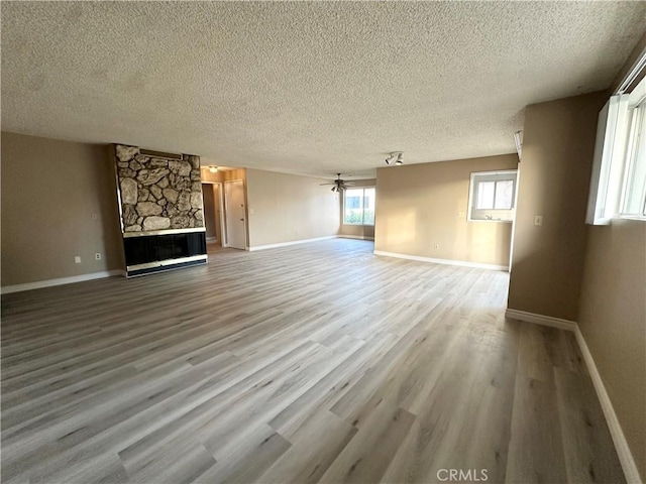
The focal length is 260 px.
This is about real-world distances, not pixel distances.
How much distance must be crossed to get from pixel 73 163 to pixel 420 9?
5898mm

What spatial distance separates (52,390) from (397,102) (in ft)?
13.0

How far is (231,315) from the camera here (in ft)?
10.6

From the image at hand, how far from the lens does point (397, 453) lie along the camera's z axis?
1.40 meters

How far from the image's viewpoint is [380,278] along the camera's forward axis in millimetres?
4875

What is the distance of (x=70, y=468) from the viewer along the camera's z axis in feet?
4.35

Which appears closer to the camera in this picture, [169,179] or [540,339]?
[540,339]

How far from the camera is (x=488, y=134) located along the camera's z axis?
3973 mm

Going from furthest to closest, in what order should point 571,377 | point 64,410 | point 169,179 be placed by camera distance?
point 169,179 > point 571,377 > point 64,410

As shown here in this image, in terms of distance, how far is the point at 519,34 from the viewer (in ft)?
5.65

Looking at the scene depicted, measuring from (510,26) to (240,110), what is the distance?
2.57 metres

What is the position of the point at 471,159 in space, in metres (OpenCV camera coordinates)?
(3.30, -1.82, 5.72)

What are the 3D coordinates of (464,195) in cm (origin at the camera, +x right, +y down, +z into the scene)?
(322, -107, 586)

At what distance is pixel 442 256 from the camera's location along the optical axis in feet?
20.6

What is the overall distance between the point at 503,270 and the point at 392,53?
529 cm

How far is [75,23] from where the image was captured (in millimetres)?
1634

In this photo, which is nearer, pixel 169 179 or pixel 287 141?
pixel 287 141

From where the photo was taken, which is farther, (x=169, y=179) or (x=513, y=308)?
(x=169, y=179)

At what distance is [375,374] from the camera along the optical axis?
207 centimetres

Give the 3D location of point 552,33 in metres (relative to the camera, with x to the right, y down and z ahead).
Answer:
(1.52, -1.38, 1.71)

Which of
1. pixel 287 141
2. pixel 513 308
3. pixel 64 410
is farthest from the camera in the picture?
pixel 287 141

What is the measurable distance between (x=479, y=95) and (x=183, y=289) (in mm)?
4806

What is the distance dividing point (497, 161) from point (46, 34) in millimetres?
6686
